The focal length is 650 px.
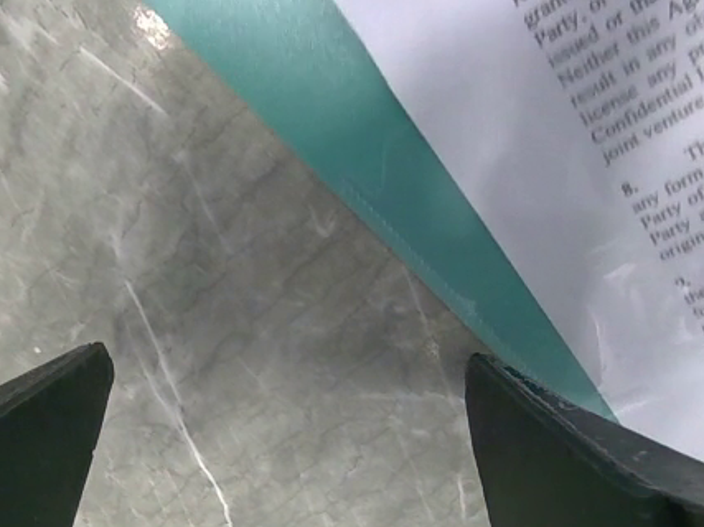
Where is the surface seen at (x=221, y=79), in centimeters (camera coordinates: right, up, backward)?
(-2.5, 3.6, -12.6)

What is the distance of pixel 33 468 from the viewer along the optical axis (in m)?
0.11

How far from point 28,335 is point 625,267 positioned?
0.14m

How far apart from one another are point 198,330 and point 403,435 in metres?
0.06

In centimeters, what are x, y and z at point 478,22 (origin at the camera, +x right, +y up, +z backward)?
(2.2, 4.3, -11.8)

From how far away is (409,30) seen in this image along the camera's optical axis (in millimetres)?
120

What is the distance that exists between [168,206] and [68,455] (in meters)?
0.06

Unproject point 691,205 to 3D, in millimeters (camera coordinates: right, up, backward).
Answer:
(67, 11, -131)

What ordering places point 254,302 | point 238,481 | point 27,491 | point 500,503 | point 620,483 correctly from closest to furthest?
point 620,483 < point 27,491 < point 500,503 < point 254,302 < point 238,481

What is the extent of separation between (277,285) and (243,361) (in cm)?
2.3

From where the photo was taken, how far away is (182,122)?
0.426ft

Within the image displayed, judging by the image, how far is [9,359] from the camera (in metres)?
0.16

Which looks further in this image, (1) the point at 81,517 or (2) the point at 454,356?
(1) the point at 81,517

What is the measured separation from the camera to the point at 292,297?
0.15 metres

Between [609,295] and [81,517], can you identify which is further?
[81,517]

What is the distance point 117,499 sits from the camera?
0.18m

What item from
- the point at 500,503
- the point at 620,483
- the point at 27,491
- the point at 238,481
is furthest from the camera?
the point at 238,481

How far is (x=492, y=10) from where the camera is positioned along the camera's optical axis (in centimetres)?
11.7

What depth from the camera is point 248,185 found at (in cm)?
13.6

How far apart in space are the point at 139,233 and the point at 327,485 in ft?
0.28

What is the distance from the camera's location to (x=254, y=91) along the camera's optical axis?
0.415 ft

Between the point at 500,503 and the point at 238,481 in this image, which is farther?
the point at 238,481

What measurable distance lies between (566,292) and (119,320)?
10.3cm
